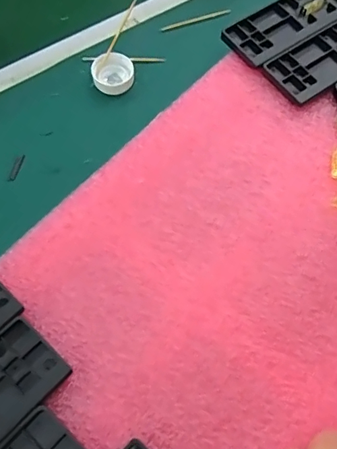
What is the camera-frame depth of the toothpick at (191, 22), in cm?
38.9
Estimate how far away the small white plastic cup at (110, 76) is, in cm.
35.4
